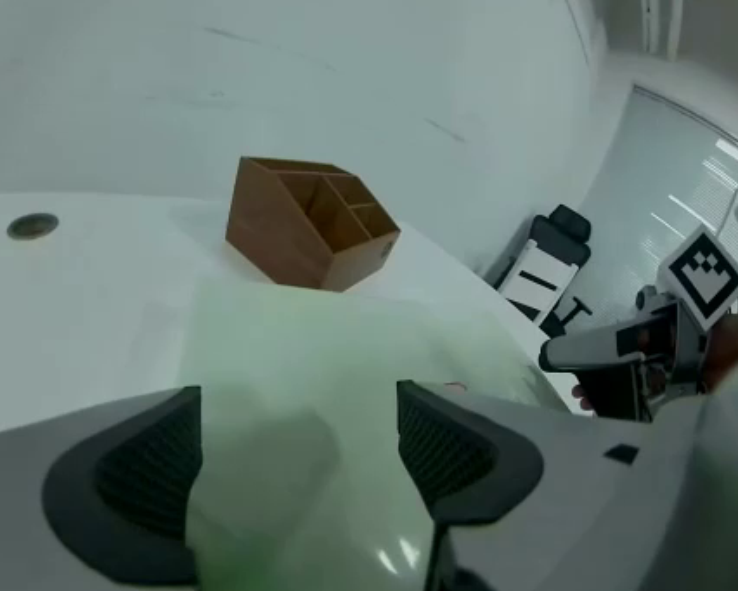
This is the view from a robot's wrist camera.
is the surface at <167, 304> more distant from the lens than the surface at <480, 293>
No.
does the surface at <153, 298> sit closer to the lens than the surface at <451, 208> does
Yes.
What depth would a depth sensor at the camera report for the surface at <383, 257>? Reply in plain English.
The depth is 39.8 centimeters.
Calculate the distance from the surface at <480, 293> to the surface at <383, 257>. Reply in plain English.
Estimated: 26.9 centimeters.
